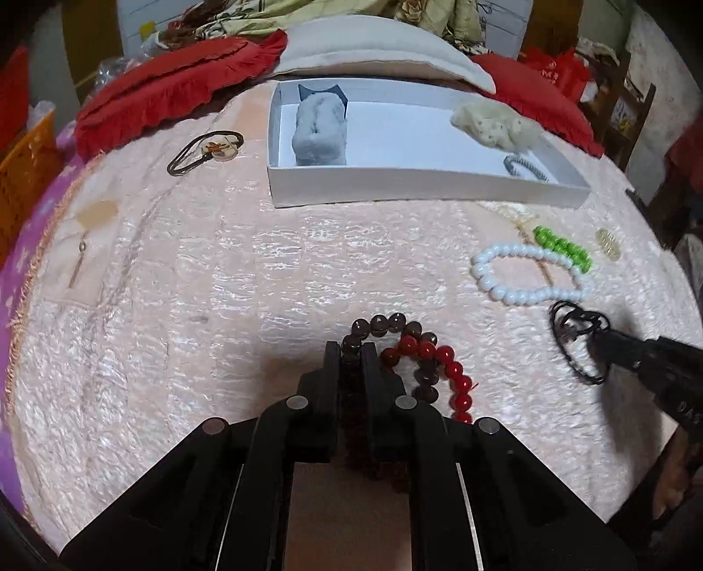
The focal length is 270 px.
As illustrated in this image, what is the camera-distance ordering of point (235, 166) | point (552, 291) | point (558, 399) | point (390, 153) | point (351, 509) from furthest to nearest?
point (390, 153) → point (235, 166) → point (552, 291) → point (558, 399) → point (351, 509)

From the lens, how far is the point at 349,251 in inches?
6.31

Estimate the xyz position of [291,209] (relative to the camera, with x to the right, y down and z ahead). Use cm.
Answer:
(-3.8, -5.2, 17.4)

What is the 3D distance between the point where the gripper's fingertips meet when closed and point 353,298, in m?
0.033

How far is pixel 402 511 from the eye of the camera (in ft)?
0.295

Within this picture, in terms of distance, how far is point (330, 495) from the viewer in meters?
0.093

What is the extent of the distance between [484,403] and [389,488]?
0.210 feet

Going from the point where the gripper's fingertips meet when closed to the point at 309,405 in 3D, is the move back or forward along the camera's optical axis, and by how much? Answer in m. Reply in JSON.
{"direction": "back", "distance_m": 0.058}

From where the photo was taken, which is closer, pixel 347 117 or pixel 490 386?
pixel 490 386

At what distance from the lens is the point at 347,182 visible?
0.166 metres

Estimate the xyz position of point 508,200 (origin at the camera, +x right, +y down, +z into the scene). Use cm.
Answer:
(14.3, -7.8, 20.1)

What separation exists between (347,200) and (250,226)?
68 mm

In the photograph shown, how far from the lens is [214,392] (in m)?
0.113

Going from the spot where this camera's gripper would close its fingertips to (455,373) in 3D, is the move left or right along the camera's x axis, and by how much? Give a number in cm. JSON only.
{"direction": "right", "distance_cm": 5.1}

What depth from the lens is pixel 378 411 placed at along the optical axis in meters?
0.074

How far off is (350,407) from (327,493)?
4.3 centimetres

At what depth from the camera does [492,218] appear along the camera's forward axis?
7.49 inches

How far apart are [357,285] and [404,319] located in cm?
3.2

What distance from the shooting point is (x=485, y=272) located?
0.158 meters

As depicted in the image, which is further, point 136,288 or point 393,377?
point 136,288

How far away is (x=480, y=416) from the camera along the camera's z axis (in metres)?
0.115

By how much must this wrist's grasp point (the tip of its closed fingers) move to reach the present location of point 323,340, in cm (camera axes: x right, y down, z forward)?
(-1.2, -0.9, 0.1)

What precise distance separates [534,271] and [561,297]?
30mm

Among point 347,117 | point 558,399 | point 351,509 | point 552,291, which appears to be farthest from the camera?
point 347,117

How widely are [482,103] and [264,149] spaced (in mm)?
292

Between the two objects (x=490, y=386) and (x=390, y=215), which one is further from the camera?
(x=390, y=215)

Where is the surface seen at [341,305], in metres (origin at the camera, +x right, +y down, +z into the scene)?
(-0.003, 0.009, 0.143)
